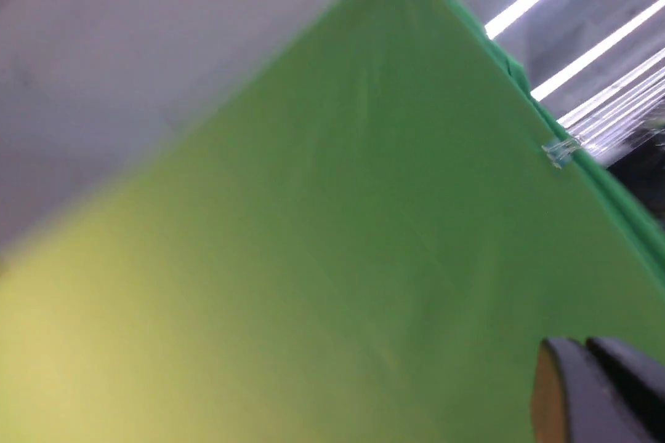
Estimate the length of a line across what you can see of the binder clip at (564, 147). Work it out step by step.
Real size ≈ 3.9 cm
Edge pixels: (549, 159), (576, 139)
Apparent size = √((576 - 549)² + (159 - 139)²) = 34 px
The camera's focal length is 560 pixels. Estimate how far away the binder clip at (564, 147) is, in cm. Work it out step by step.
Distance = focal length · real size / apparent size = 560 · 3.9 / 34 = 64.2 cm
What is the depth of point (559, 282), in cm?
66.5
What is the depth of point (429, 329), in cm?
67.8
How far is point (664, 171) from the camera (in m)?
3.106
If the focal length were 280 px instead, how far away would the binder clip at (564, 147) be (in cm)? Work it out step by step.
Distance = focal length · real size / apparent size = 280 · 3.9 / 34 = 32.1 cm
